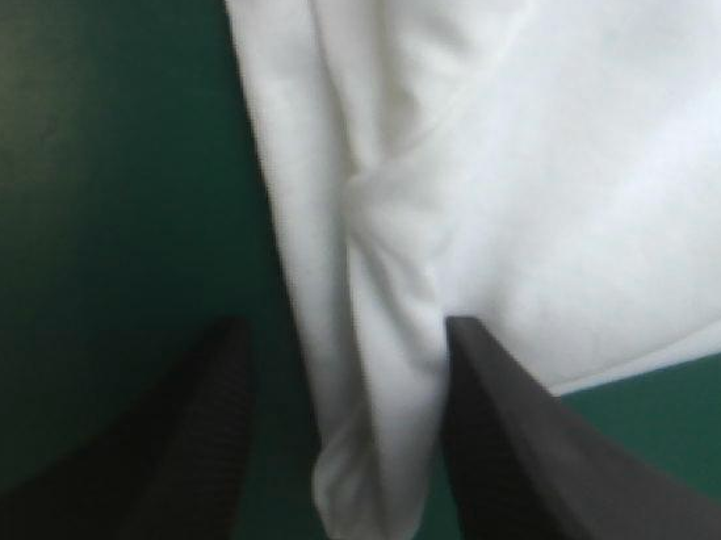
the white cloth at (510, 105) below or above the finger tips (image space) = above
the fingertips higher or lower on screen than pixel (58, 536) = higher
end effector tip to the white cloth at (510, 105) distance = 54 millimeters
